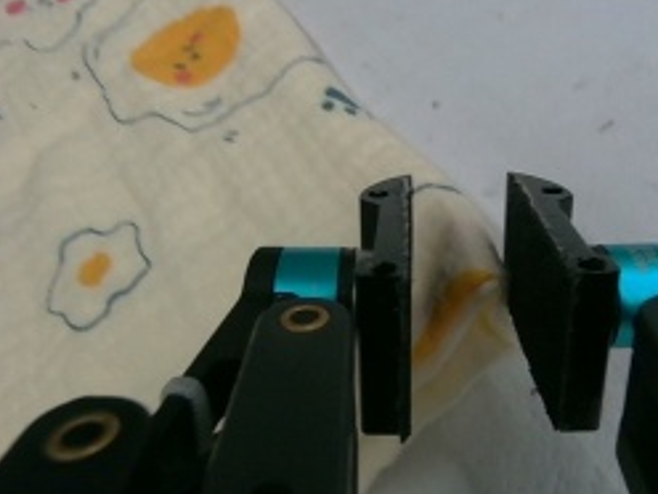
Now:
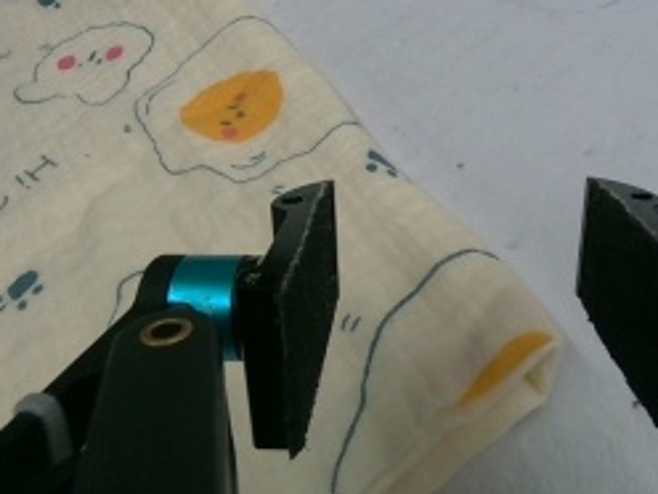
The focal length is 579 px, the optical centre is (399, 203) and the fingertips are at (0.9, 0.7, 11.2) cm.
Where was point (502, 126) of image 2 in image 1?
[482, 58]
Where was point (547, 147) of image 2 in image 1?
[533, 81]
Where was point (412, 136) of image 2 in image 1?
[383, 73]
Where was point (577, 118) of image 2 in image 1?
[567, 47]
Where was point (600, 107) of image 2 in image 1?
[595, 34]
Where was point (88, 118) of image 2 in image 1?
[36, 65]
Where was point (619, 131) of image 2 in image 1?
[615, 60]
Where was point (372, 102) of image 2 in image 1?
[341, 37]
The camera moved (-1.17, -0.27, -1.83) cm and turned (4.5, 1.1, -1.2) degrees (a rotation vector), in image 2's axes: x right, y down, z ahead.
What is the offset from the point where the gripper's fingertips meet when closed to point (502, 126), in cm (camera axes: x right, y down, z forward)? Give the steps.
Same point in image 1: (482, 58)
Lens distortion: small
Corrected for the turn = (482, 58) rotated by (-4.5, -1.1, 1.2) degrees = (472, 107)
Disparity in x = 472 - 502 = -30 px
Pixels from centre = 472 - 399 = 73 px
Depth = (focal length × move right - pixels from centre × move ahead) / disparity = (579 × (-1.17) - 73 × (-1.83)) / (-30) = (-677.43 - (-133.59)) / (-30) = -543.84 / (-30) = 18.1 cm
Right of the camera = (x - centre x) × depth / focal length = (502 - 399) × 18.1 / 579 = 3.2 cm
Down from the camera = (y - centre y) × depth / focal length = (126 - 203) × 18.1 / 579 = -2.4 cm
Offset = (right, down, depth) - fingertips = (3.2, -2.4, 18.1) - (0.9, 0.7, 11.2) = (2.3, -3.1, 6.9) cm
Would closing now pinch that exact spot? no
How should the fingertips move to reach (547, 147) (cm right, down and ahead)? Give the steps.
Same point in image 1: (533, 81)
Lens distortion: small
Corrected for the turn = (533, 81) rotated by (-4.5, -1.1, 1.2) degrees = (522, 131)
Disparity in x = 522 - 547 = -25 px
Pixels from centre = 522 - 399 = 123 px
Depth = (focal length × move right - pixels from centre × move ahead) / disparity = (579 × (-1.17) - 123 × (-1.83)) / (-25) = (-677.43 - (-225.09)) / (-25) = -452.34 / (-25) = 18.1 cm
Right of the camera = (x - centre x) × depth / focal length = (547 - 399) × 18.1 / 579 = 4.6 cm
Down from the camera = (y - centre y) × depth / focal length = (147 - 203) × 18.1 / 579 = -1.8 cm
Offset = (right, down, depth) - fingertips = (4.6, -1.8, 18.1) - (0.9, 0.7, 11.2) = (3.7, -2.5, 6.9) cm
Would closing now pinch that exact spot? no
